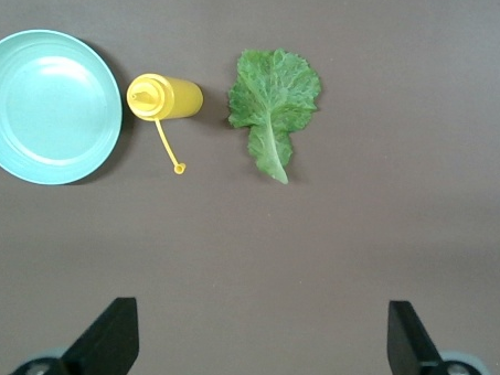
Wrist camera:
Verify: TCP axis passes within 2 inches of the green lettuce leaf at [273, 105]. No
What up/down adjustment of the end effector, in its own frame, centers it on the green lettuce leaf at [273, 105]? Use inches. Up: 3.1 inches.
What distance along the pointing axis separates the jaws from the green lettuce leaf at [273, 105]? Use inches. Roughly 15.4 inches.
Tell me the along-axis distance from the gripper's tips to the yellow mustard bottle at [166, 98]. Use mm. 273 millimeters.
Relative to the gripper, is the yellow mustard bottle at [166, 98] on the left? Yes
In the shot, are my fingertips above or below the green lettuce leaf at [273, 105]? Below.
